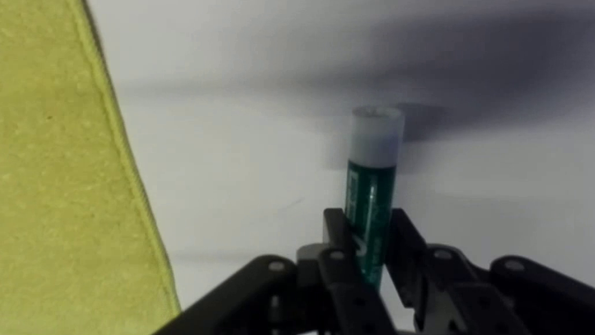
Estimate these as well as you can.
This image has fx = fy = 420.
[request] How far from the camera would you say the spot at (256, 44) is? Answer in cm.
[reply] 18.3 centimetres
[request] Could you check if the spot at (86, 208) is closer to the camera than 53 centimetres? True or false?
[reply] true
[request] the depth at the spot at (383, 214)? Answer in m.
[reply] 0.153 metres
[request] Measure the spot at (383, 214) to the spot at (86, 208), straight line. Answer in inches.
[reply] 6.3 inches
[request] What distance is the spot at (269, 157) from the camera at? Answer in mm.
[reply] 207 millimetres
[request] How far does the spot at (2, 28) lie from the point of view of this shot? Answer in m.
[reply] 0.185 metres
